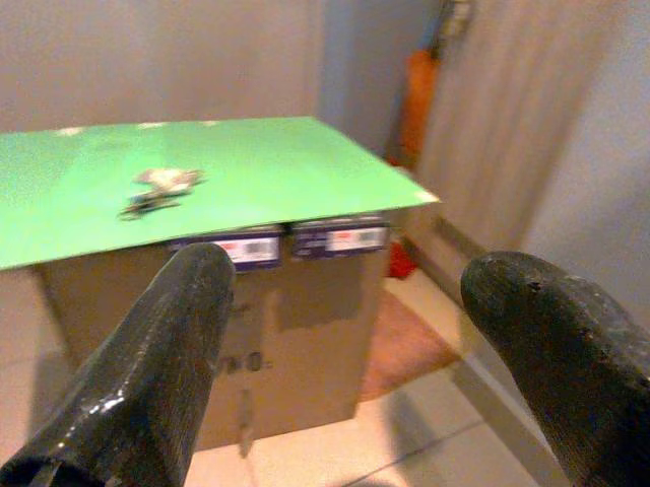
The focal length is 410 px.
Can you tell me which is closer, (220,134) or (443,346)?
(220,134)

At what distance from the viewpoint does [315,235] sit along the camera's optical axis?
1.744 feet

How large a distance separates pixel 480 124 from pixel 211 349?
102.2 centimetres

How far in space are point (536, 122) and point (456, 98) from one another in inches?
9.23

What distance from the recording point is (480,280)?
0.315ft

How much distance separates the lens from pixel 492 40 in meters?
0.90

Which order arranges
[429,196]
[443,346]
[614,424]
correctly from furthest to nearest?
[443,346], [429,196], [614,424]

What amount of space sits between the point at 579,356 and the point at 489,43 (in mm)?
1020

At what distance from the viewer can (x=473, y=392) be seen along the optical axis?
907mm

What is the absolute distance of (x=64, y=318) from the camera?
1.799ft

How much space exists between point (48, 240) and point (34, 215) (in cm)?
7.1

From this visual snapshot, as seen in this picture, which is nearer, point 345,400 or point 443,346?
point 345,400

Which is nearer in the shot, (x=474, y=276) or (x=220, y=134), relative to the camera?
(x=474, y=276)

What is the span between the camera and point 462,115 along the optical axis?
3.339 ft

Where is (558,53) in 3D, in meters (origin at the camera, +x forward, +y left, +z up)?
(0.791, -0.461, 0.364)

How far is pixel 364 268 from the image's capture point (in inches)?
25.71

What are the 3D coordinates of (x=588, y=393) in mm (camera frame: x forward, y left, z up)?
(65, -43, -25)

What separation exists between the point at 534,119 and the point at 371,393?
68.8 cm

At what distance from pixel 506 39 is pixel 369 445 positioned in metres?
0.90

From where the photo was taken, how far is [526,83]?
85.4 cm

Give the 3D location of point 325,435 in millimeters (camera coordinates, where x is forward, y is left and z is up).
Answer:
(829, -7, -399)

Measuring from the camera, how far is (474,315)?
100mm

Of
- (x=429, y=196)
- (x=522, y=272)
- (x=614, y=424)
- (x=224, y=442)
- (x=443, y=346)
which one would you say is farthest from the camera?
(x=443, y=346)
